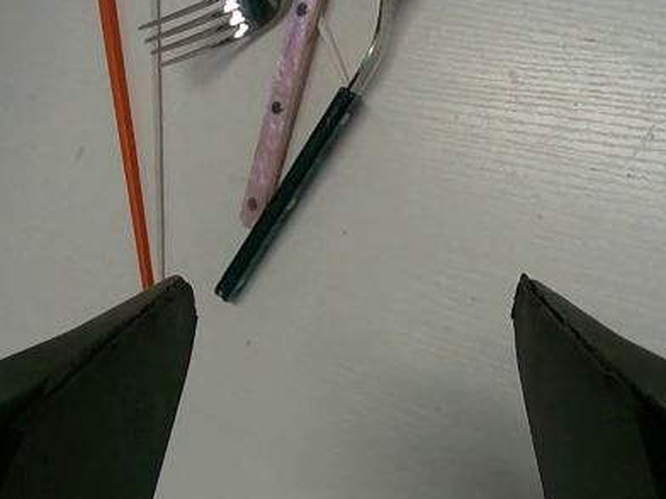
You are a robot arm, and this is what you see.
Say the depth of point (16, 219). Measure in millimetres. 388
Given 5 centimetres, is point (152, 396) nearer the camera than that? no
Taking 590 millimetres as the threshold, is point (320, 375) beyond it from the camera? no
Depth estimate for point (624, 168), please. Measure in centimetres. 25.3
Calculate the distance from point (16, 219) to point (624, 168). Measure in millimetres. 324
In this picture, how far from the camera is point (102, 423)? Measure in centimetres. 10.5
